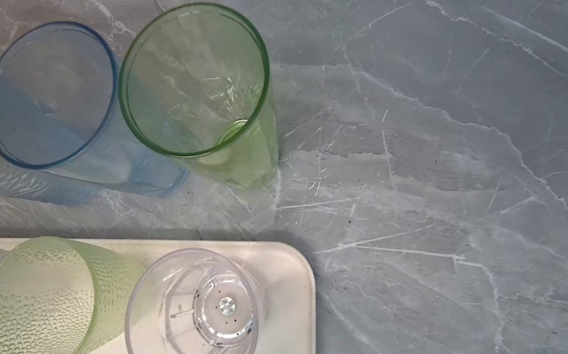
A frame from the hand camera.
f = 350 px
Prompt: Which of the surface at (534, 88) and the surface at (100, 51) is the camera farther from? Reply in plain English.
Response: Looking at the surface at (534, 88) and the surface at (100, 51), the one further back is the surface at (534, 88).

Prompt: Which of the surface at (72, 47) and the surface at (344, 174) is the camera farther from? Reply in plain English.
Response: Looking at the surface at (72, 47) and the surface at (344, 174), the one further back is the surface at (344, 174).

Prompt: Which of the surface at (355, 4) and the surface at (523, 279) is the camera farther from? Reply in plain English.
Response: Looking at the surface at (355, 4) and the surface at (523, 279), the one further back is the surface at (355, 4).

